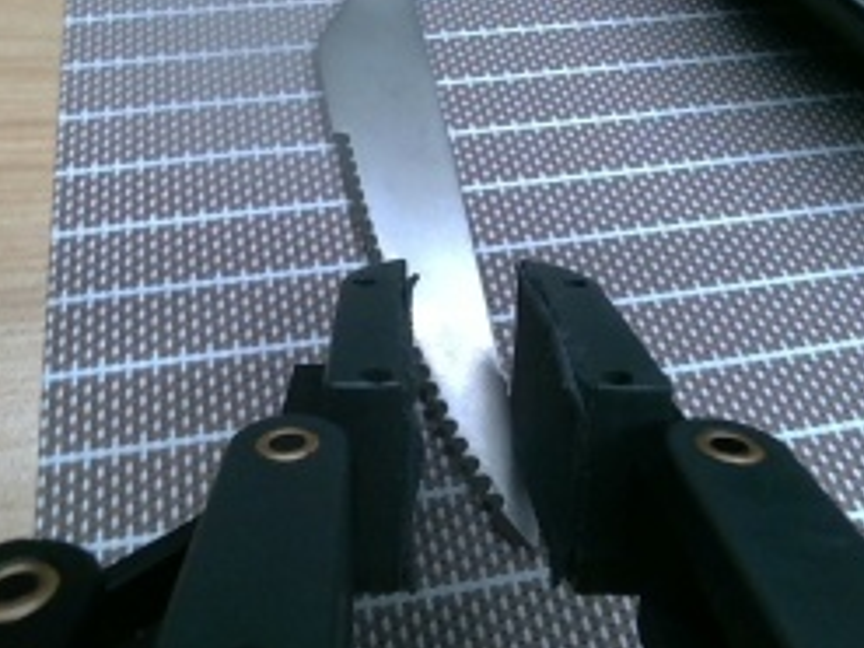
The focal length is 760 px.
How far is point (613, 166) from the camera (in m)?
0.14
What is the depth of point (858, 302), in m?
0.12
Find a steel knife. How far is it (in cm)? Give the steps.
Location: (400, 127)
Endpoints: (370, 219), (458, 198)
Apparent size = sqrt((458 - 370)**2 + (219 - 198)**2) = 90 px
Actual size ~ 1.6 cm
Depth = focal length * actual size / apparent size = 760 * 1.6 / 90 = 13.5 cm
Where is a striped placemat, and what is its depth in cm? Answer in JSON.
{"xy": [225, 215], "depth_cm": 12.6}
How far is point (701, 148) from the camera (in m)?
0.14
